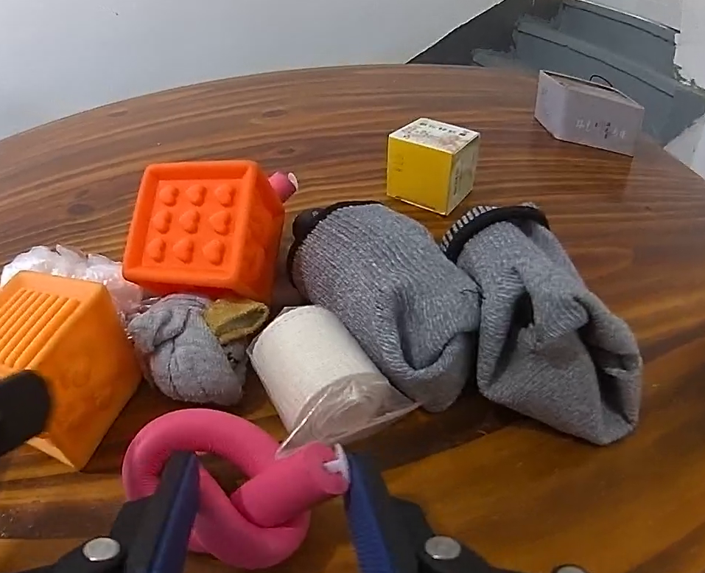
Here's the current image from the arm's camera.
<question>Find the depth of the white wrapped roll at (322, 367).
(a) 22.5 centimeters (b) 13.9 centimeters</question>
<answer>(b)</answer>
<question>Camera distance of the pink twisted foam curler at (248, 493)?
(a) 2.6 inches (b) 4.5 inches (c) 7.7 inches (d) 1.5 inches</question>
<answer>(b)</answer>
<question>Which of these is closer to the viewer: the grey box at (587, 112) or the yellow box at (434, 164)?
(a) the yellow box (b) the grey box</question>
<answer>(a)</answer>
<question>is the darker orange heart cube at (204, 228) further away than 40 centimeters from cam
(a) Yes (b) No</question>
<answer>(b)</answer>
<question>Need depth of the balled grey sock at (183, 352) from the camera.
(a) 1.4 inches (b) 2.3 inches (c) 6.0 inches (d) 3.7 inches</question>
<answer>(c)</answer>
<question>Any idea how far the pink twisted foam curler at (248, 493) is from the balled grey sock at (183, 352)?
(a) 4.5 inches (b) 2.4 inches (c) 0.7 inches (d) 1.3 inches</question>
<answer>(b)</answer>
